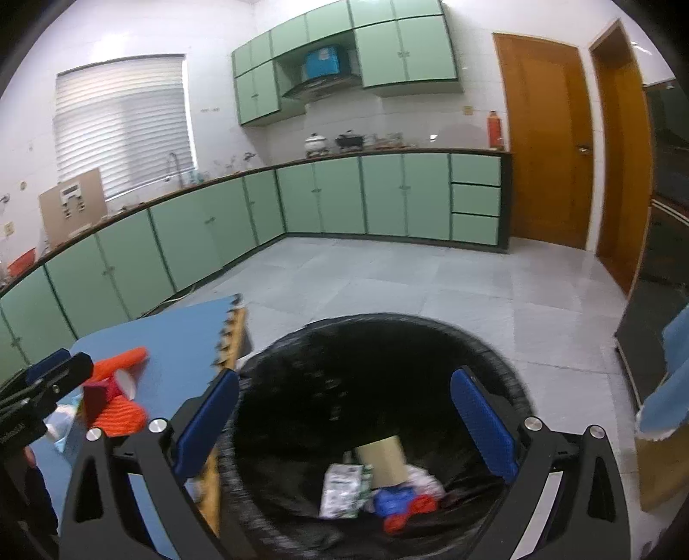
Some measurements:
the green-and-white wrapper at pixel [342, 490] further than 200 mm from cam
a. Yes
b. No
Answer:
a
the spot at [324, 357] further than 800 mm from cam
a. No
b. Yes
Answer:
a
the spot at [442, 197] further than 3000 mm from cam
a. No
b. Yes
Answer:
a
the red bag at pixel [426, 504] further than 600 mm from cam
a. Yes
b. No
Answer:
b
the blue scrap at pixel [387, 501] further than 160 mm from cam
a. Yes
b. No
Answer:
a
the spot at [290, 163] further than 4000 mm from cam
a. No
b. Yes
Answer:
a
